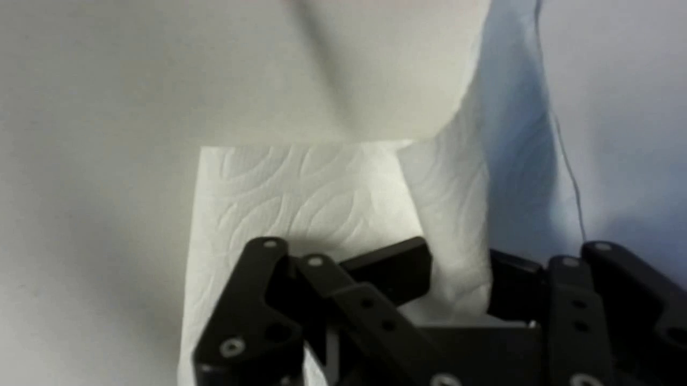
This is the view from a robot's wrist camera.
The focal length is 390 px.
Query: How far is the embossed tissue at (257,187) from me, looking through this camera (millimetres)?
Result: 146 millimetres
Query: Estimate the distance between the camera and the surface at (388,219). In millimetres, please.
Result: 150 millimetres
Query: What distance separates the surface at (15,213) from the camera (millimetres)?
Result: 150 millimetres
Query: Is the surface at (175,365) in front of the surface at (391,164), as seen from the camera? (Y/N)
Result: N
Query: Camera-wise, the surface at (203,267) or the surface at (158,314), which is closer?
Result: the surface at (203,267)
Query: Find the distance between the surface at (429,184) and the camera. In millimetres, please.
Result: 137 millimetres
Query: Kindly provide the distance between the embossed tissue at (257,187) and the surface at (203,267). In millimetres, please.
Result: 35 millimetres
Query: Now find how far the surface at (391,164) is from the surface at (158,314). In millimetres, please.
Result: 123 millimetres
